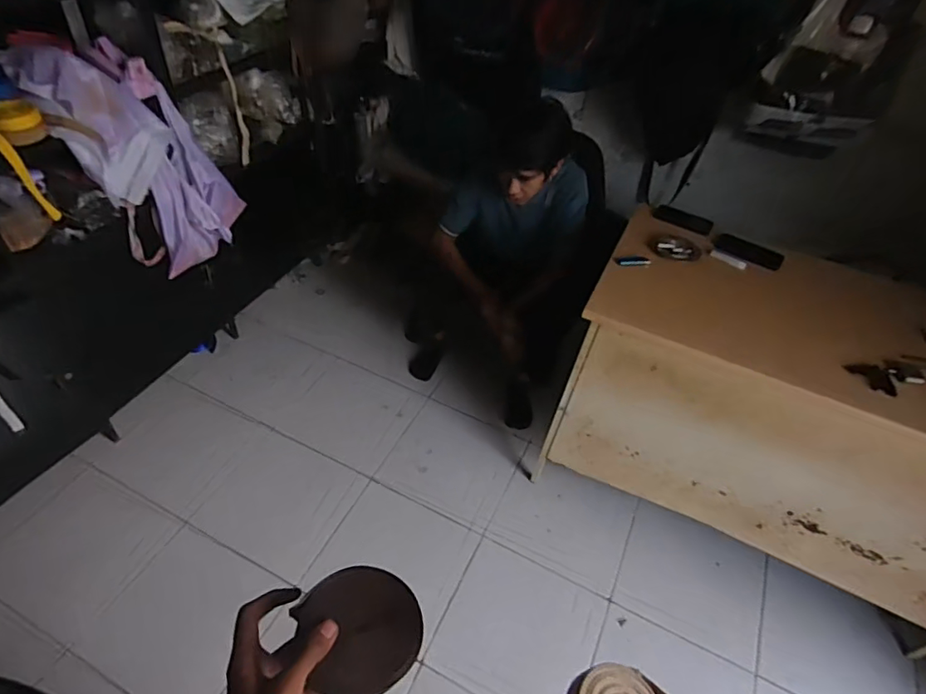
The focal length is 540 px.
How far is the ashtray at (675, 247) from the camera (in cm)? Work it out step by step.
Opposite edges: (649, 243), (702, 253)
True size ≈ 14.0 cm
Size in pixels = √((702 − 649)² + (253 − 243)²) = 54 px
Depth = focal length × true size / size in pixels = 540 × 14.0 / 54 = 140.0 cm
